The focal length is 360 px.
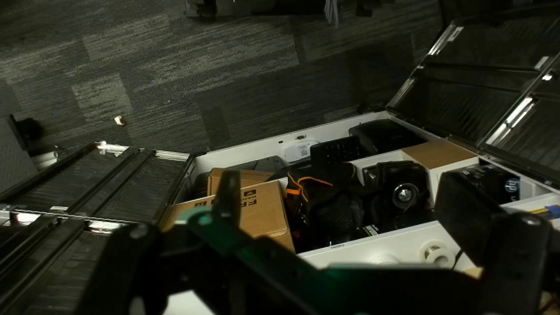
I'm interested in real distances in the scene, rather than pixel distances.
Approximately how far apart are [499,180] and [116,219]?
902 millimetres

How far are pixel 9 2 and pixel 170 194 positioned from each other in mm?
1114

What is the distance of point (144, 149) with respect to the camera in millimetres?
1522

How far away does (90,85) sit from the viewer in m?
1.541

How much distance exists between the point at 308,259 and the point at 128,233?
0.623 metres

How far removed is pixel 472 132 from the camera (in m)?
0.962

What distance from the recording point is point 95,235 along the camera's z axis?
83.9cm

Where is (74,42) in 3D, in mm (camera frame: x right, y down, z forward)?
(-847, -476, 1494)

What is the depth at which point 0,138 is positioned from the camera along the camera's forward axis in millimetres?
1415

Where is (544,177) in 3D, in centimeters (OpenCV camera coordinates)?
(51.6, 3.9, 71.5)

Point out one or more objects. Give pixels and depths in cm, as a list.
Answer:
- cardboard box (264,209): 90.5 cm

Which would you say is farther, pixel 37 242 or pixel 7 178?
pixel 7 178

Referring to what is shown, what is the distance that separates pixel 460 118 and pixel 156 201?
0.893 metres

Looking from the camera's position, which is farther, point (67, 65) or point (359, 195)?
point (67, 65)

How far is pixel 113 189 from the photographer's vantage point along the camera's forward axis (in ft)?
3.459

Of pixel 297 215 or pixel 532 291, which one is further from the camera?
pixel 297 215

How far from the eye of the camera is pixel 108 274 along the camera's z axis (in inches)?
3.45

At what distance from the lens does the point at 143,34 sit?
150.0 centimetres
